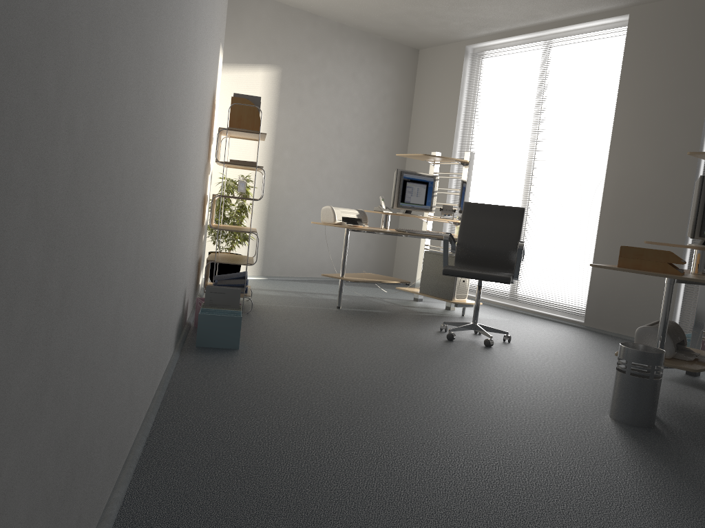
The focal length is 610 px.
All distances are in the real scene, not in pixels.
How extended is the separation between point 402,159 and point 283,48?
83.1 inches

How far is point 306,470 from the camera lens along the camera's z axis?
204cm

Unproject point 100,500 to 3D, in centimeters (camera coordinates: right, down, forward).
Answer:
(-63, 59, 153)

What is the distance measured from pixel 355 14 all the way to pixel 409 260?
9.79ft

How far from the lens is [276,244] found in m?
6.90

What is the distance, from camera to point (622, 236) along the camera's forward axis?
5552mm

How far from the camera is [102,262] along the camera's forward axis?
1.30m

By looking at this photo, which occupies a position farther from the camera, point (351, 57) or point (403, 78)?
point (403, 78)

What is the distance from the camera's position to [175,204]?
266cm

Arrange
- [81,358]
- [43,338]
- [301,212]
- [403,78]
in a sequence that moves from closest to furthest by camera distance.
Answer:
1. [43,338]
2. [81,358]
3. [301,212]
4. [403,78]

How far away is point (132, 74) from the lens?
56.4 inches

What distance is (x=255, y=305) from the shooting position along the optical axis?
508 cm

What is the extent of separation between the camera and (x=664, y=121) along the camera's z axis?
5.29 meters

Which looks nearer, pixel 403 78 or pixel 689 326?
pixel 689 326

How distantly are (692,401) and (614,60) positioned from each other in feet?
11.7

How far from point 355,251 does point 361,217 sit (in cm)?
202

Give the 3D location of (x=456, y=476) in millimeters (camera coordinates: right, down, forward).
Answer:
(361, 740, 2127)

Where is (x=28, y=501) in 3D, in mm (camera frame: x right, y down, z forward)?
(-499, 366, 940)

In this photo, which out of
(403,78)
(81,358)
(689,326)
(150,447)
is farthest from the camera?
(403,78)

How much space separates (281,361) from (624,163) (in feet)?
12.7

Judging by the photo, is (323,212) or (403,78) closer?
(323,212)

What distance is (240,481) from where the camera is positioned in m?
1.91

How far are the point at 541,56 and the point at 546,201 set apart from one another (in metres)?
1.52
